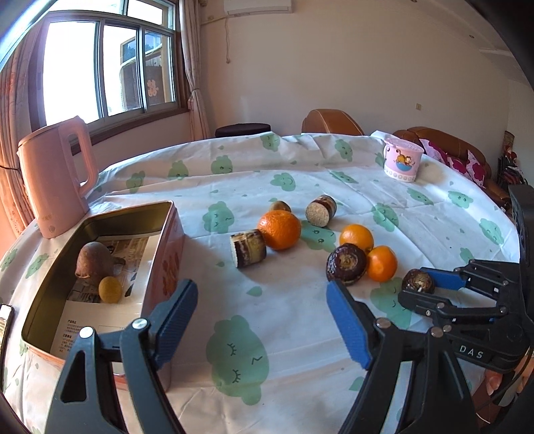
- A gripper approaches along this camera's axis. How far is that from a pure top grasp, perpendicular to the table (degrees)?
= 56
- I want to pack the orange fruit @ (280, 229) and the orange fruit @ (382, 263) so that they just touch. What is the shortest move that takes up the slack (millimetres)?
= 73
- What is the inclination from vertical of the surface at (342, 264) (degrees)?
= 65
